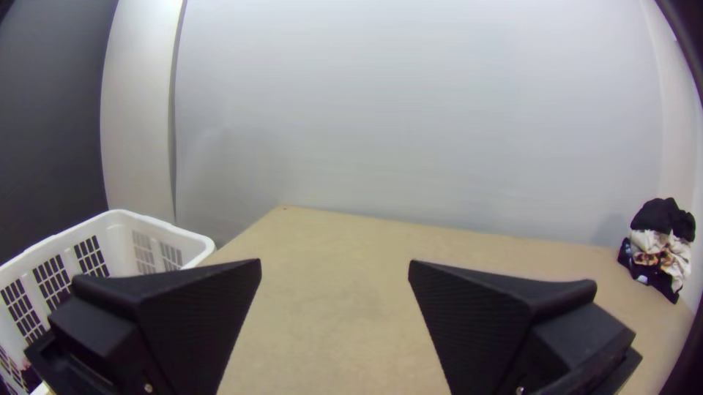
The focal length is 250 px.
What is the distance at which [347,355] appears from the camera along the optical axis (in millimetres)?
188

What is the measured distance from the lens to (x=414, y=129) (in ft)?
1.71

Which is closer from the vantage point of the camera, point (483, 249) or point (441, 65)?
point (483, 249)

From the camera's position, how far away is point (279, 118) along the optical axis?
0.56 m

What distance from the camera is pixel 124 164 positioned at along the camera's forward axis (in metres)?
0.71

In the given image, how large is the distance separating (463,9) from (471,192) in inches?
17.41

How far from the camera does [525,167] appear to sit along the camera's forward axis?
19.23 inches

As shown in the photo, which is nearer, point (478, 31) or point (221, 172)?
point (478, 31)

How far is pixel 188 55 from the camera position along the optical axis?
0.54 m

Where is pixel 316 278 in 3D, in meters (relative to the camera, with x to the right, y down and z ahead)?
(-0.020, 0.091, 0.292)

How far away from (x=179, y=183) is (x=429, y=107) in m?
0.73

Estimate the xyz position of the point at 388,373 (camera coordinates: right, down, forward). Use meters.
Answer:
(0.045, 0.141, 0.170)

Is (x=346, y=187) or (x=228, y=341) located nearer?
(x=228, y=341)

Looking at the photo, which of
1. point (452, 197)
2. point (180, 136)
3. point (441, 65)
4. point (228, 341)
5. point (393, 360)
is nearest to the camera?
point (228, 341)

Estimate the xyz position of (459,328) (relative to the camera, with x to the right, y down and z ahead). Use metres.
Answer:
(0.040, 0.040, 0.066)

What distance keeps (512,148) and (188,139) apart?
2.818 ft

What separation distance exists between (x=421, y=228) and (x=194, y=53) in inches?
28.46

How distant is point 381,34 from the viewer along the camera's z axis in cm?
45.6

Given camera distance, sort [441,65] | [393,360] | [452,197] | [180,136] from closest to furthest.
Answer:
[393,360]
[441,65]
[452,197]
[180,136]

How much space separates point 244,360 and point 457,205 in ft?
1.77

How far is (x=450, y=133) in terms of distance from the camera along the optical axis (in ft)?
1.66

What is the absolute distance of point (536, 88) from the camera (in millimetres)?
419

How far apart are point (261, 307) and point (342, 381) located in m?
0.11
